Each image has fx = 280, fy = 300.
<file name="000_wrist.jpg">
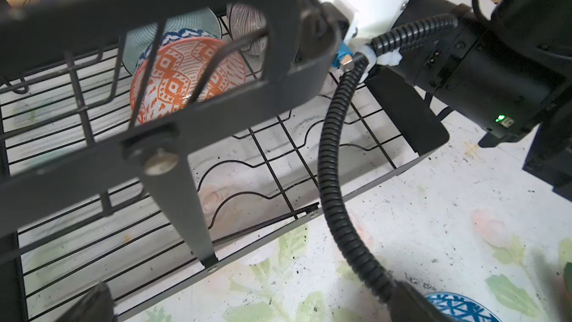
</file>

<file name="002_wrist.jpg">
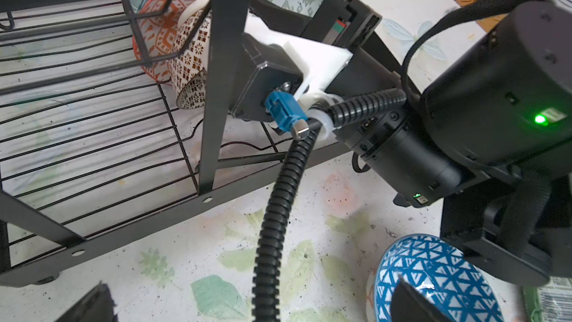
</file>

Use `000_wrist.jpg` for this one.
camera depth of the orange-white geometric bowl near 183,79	32.4 cm
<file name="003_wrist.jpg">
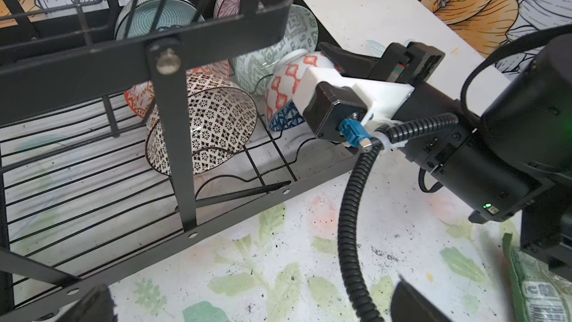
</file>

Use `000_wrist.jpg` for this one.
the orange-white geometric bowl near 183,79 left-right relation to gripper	left
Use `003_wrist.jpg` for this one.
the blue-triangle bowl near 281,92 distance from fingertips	20.1 cm
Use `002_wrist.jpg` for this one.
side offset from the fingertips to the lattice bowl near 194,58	4.2 cm to the left
